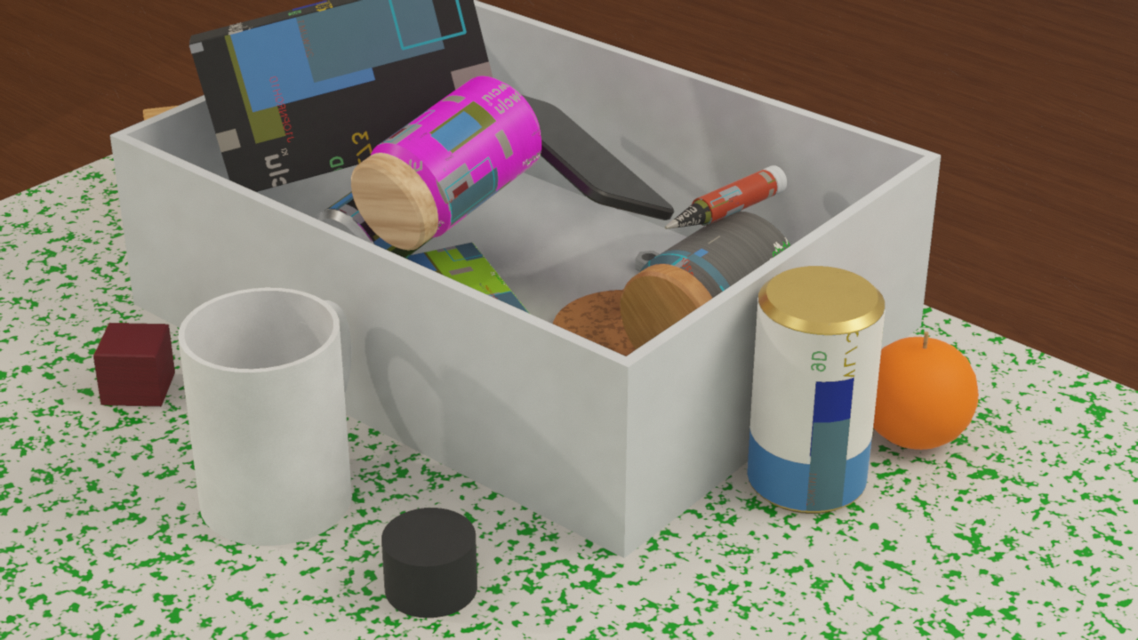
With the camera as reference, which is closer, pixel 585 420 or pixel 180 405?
pixel 585 420

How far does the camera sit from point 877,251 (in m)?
1.108

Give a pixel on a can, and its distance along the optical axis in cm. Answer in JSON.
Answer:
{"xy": [814, 388], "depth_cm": 98.3}

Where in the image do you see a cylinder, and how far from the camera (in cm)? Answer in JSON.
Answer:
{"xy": [429, 562], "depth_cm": 94.2}

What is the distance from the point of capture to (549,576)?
0.985 meters

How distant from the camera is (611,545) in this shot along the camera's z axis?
100.1 cm

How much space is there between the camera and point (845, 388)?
0.985m

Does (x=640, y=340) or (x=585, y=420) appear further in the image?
(x=640, y=340)

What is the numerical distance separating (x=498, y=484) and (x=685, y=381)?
12.9 cm

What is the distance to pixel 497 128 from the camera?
110.5 cm

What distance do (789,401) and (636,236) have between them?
317 mm

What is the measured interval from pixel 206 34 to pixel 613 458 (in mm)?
388

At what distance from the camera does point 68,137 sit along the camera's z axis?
9.180ft

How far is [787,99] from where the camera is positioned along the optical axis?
2913mm

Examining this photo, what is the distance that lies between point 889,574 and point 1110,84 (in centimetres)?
214.6

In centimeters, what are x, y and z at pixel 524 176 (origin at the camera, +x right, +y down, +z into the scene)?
(-3.2, -10.3, 135.9)

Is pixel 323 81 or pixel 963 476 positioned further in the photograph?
pixel 323 81

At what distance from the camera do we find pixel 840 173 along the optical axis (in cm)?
117.7

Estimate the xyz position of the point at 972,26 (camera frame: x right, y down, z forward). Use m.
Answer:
(0.669, -0.488, 3.154)
